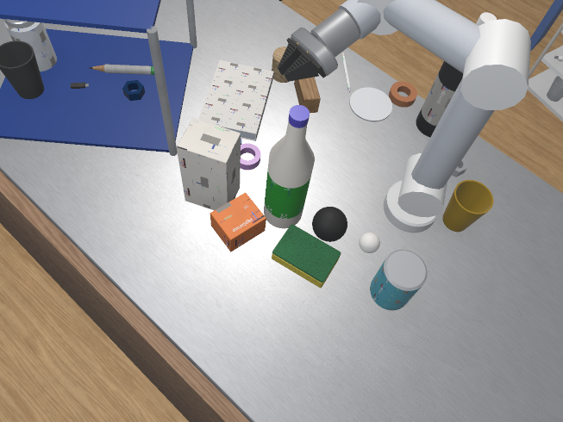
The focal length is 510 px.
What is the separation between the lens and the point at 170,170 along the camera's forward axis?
3.402 ft

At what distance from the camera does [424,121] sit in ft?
3.63

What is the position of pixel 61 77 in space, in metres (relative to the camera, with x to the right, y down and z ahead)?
(-0.478, -0.292, 1.120)

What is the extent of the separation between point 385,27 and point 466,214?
37.1 centimetres

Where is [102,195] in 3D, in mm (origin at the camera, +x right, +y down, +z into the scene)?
(-345, -29, 997)

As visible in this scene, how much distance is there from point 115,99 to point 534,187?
0.92m

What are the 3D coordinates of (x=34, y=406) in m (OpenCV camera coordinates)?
(-0.702, 0.554, 1.495)

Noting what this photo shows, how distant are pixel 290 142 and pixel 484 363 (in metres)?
0.52

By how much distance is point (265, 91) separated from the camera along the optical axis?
3.682ft

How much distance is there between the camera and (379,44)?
2324mm

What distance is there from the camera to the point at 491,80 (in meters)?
0.65

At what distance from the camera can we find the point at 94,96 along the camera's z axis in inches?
43.33

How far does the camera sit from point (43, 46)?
1071 mm

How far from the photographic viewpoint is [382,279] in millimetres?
865

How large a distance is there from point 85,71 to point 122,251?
451mm

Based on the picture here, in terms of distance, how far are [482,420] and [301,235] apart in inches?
17.06

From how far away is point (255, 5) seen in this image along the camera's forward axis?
129.4 centimetres
